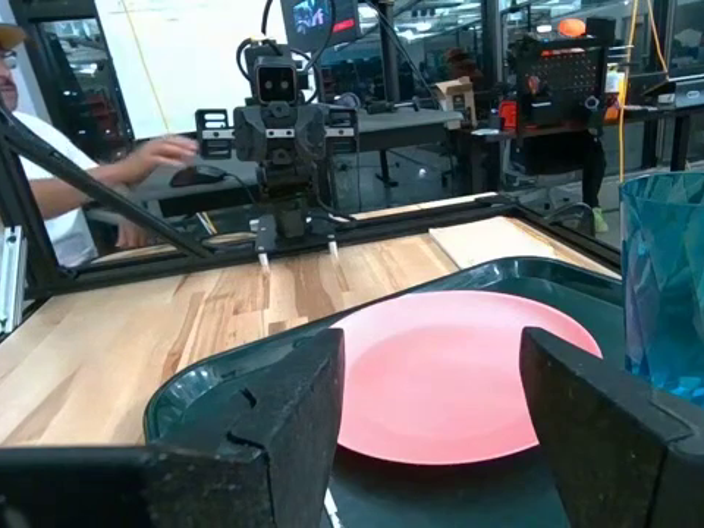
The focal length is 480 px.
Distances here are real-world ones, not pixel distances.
The distance separating the point at (304, 374) and the point at (565, 319) is roughly 39.6cm.
Looking through the camera, the point at (357, 269) is about 66.0cm away.
The distance between the lens and the point at (304, 374) is 7.9cm.
Checking the point at (640, 352) against the point at (666, 113), the farther from the camera turns out to be the point at (666, 113).
The distance from the point at (357, 269) to the point at (640, 352) is 41.1cm.
In the real scene, the point at (666, 113) and the point at (492, 60) are separated by 133.9cm, point to point.
